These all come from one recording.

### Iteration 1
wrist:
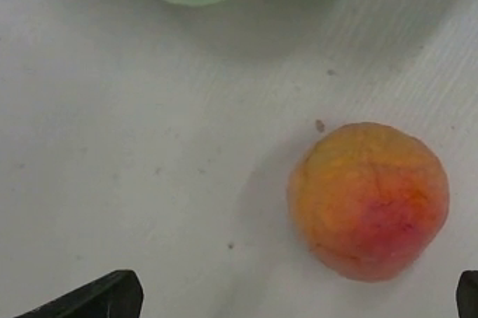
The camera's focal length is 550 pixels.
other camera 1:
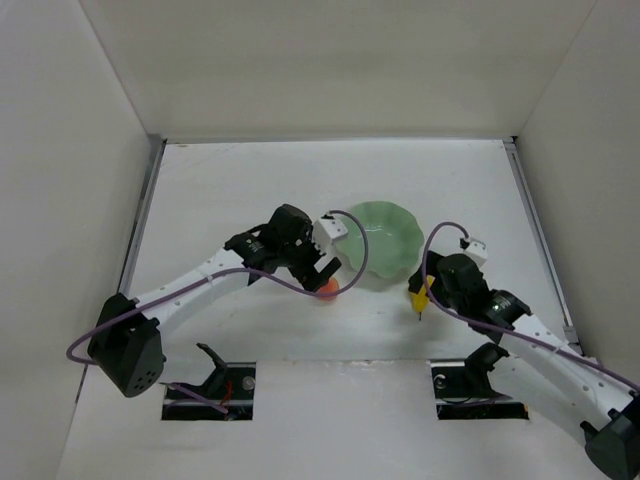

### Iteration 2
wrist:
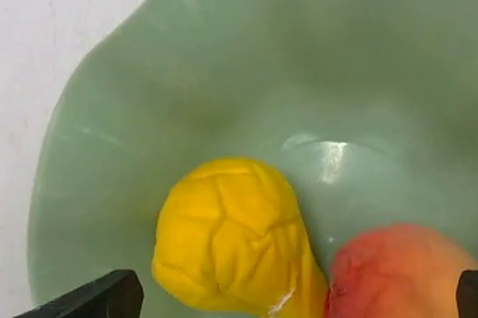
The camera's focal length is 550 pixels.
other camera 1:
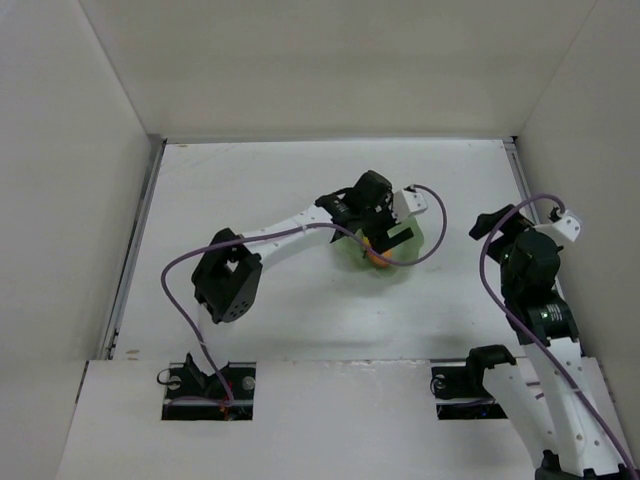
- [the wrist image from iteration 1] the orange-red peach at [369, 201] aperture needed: 5.7 cm.
